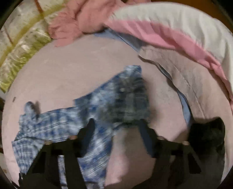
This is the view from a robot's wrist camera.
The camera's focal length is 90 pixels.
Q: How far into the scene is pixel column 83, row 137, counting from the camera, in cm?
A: 7
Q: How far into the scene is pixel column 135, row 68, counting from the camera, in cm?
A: 23
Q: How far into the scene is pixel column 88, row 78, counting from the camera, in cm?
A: 31
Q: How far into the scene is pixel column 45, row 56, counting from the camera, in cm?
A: 51
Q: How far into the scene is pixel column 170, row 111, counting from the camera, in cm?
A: 21
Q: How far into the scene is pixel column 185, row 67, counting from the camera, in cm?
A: 14
